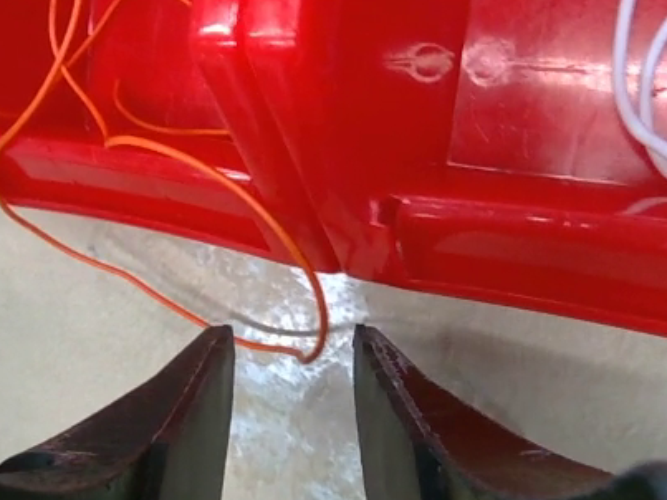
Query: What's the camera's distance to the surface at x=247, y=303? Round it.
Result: Close to 19 cm.
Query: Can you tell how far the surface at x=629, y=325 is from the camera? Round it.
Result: Maybe 12 cm.
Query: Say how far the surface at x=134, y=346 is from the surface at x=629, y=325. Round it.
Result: 15 cm or so.
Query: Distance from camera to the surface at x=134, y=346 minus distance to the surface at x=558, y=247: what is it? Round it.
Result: The gap is 10 cm.
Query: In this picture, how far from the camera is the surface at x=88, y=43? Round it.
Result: It's 20 cm away.
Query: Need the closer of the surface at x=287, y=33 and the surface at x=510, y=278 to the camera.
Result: The surface at x=287, y=33 is closest.
